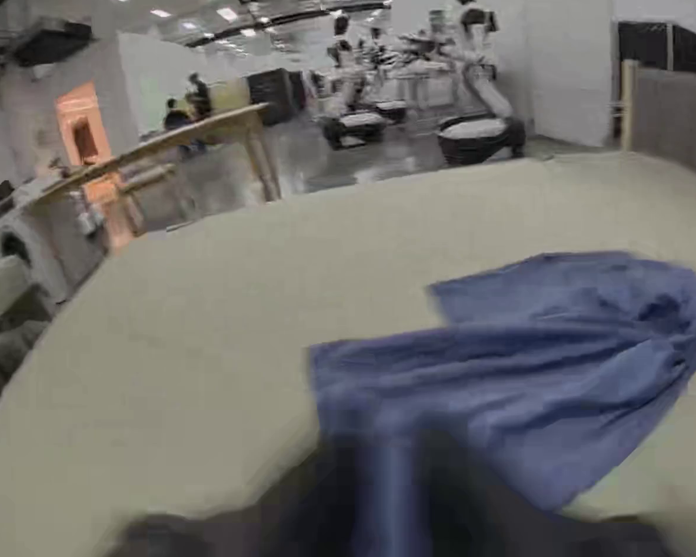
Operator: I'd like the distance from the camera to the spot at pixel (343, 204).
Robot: ~944 millimeters
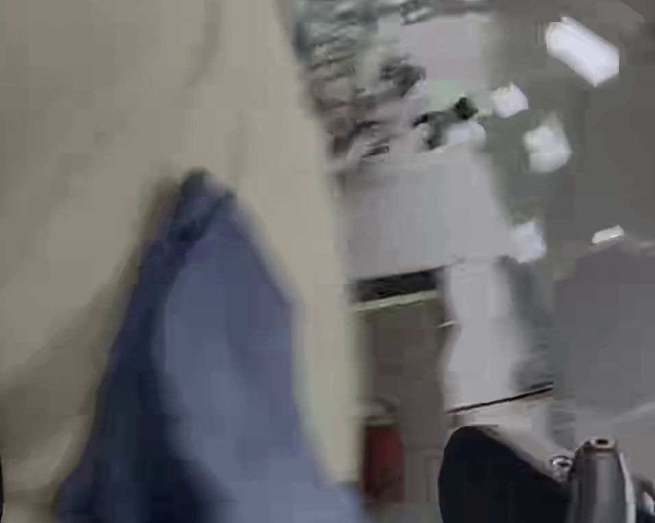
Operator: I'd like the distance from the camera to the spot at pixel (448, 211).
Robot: ~3474 millimeters
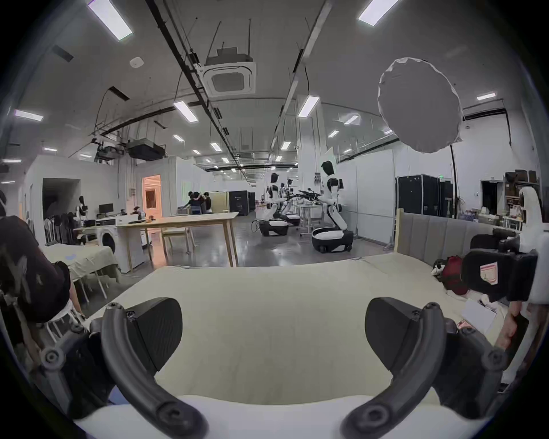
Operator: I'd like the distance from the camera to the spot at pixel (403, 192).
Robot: ~3491 millimeters
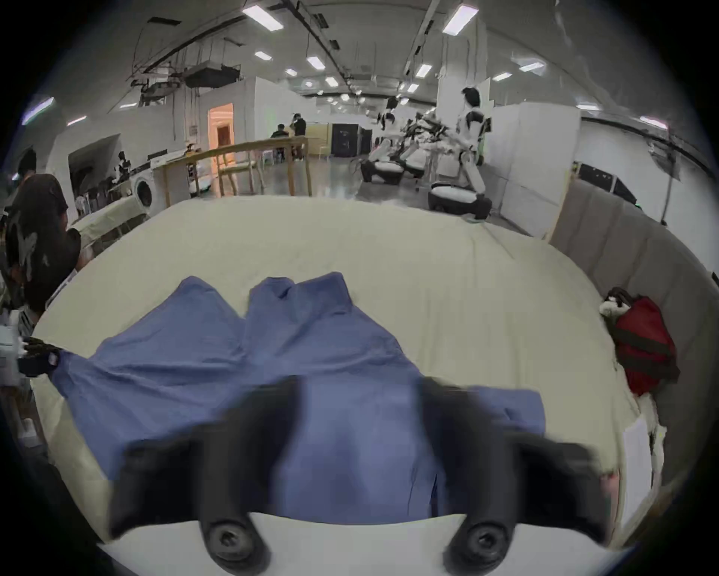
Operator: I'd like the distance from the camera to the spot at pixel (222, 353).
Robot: ~230 millimeters
